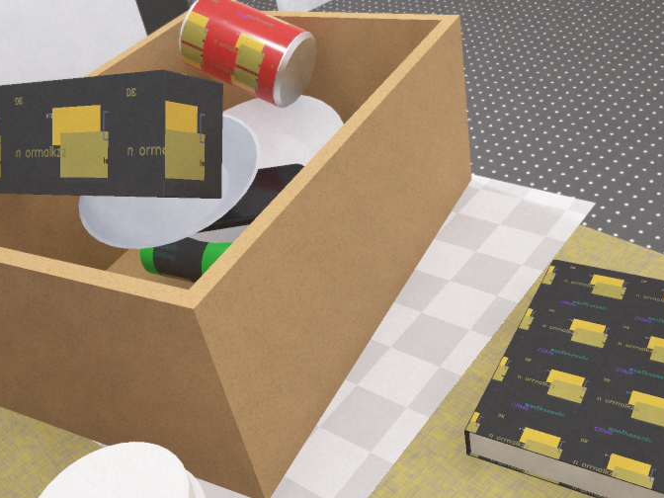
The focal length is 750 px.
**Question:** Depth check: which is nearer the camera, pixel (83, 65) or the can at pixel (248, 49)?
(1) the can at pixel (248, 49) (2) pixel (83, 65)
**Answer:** (1)

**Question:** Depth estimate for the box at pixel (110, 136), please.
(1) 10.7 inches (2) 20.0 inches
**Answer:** (2)

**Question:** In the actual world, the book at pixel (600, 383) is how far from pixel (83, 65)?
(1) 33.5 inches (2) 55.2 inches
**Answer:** (1)

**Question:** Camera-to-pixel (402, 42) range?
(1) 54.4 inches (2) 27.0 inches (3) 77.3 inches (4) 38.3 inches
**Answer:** (2)

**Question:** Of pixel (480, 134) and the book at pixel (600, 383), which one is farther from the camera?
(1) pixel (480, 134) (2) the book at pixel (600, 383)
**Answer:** (1)

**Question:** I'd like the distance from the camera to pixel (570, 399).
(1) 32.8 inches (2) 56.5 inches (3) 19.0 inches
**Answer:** (3)

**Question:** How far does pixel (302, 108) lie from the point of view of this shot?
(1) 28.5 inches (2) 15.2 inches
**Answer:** (1)

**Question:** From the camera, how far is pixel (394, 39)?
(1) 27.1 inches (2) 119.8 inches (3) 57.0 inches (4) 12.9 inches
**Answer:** (1)

